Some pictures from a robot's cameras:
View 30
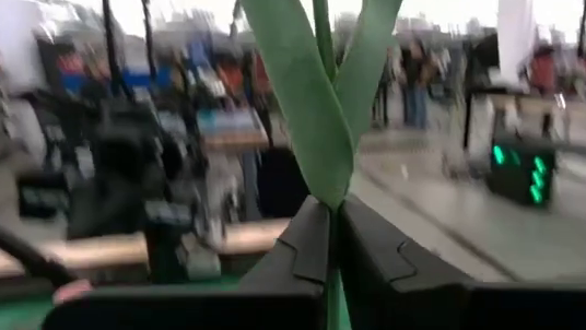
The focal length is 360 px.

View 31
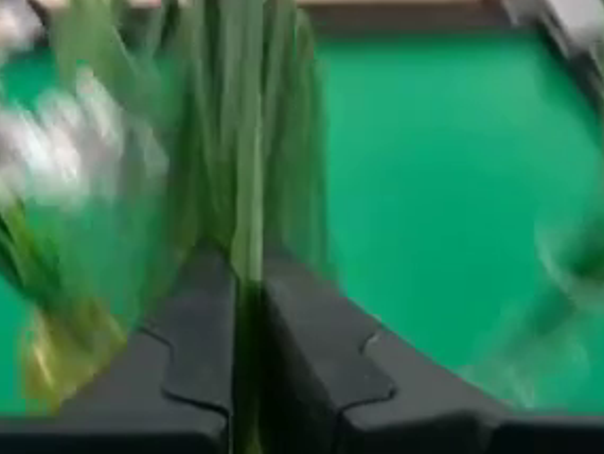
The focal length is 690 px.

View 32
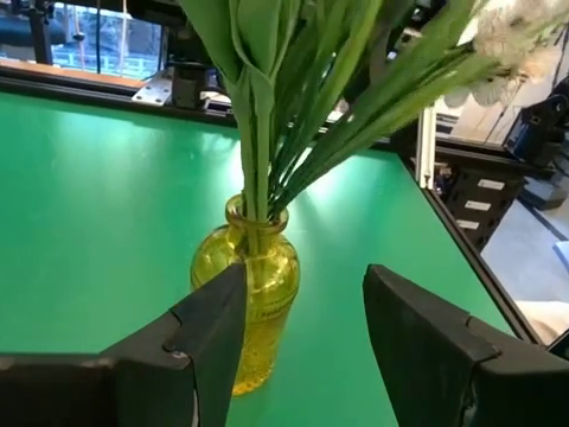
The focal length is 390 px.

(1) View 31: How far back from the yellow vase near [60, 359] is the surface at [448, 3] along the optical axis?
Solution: 0.47 metres
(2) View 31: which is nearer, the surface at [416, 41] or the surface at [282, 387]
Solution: The surface at [282, 387]
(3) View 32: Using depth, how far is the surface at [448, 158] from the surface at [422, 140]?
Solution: 0.13 metres
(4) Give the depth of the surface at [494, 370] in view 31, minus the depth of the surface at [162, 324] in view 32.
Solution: 0.38 metres
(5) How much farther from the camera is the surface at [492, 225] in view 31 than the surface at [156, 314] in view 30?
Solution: 0.54 metres
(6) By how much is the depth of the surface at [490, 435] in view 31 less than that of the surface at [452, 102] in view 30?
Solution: 4.87 metres
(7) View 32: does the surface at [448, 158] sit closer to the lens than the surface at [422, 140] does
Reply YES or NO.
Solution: NO
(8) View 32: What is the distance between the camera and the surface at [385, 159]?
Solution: 0.71 metres
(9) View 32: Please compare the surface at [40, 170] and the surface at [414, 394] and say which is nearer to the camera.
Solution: The surface at [414, 394]
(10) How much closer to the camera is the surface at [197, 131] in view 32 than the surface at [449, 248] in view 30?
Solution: 2.04 metres
